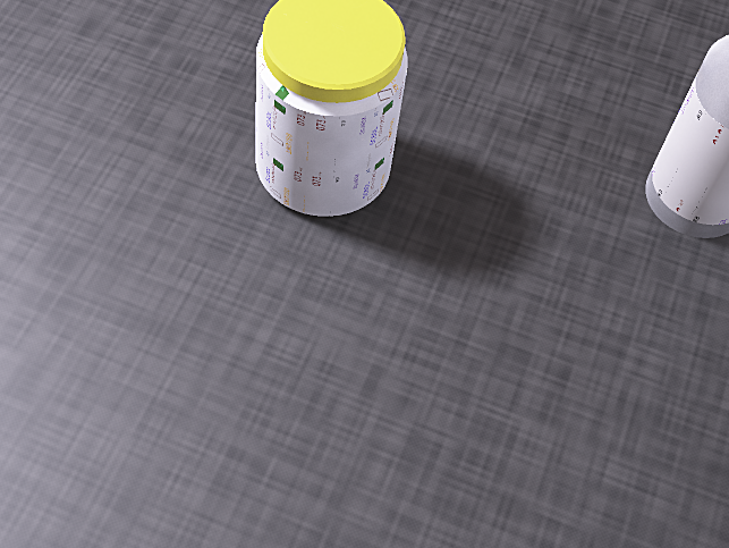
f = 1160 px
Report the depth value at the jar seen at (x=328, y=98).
The jar seen at (x=328, y=98) sits about 25 inches away.
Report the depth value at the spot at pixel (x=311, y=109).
The spot at pixel (x=311, y=109) sits about 25 inches away.
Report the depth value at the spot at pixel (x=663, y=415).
The spot at pixel (x=663, y=415) sits about 27 inches away.
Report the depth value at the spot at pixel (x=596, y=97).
The spot at pixel (x=596, y=97) sits about 32 inches away.
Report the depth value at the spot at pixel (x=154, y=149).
The spot at pixel (x=154, y=149) sits about 29 inches away.
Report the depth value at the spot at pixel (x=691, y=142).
The spot at pixel (x=691, y=142) sits about 27 inches away.
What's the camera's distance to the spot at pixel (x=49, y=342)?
The depth is 26 inches.
